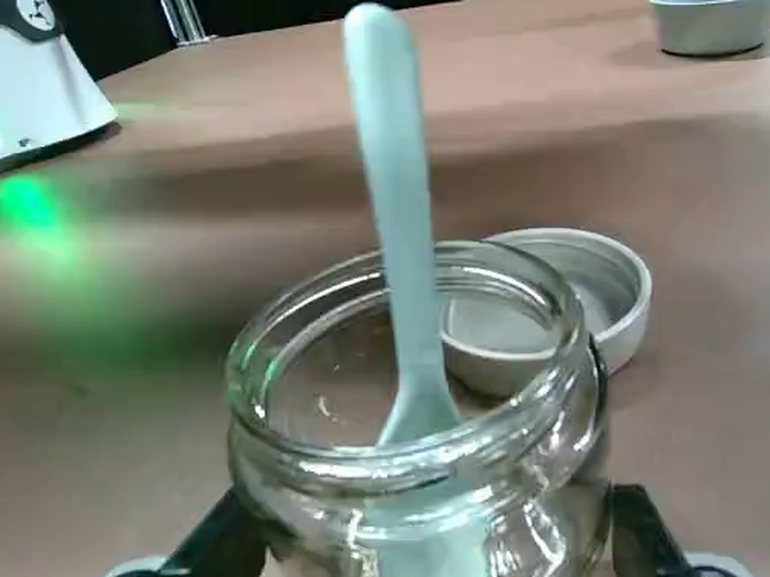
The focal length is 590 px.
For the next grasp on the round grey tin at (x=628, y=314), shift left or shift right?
Right.

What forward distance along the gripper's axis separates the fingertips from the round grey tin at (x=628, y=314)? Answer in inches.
1.8 inches.

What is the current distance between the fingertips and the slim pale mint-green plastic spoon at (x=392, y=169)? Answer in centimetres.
9.0 centimetres.

